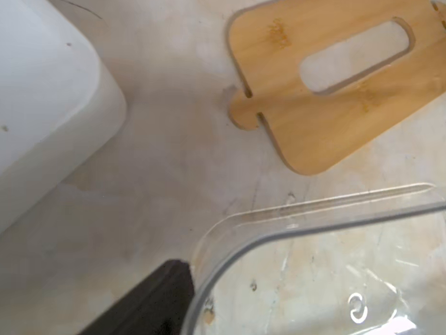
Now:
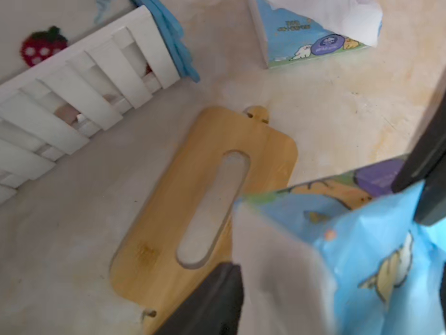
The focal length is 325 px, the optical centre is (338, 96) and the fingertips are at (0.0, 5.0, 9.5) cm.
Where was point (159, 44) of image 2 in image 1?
out of view
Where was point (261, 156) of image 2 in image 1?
[425, 51]
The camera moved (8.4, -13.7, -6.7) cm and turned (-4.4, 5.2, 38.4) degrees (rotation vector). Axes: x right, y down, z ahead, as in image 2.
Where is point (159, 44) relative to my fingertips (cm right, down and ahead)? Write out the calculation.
Match in image 1: out of view, so can't triangulate
Depth ≈ 27.9 cm
Right of the camera ≈ -15.5 cm
Down from the camera ≈ -4.2 cm
From the fingertips = (right, down, depth) − fingertips = (-15.5, -4.2, 27.9) − (0.0, 5.0, 9.5) = (-15.5, -9.2, 18.4) cm
Would the fingertips close on that exact spot? no
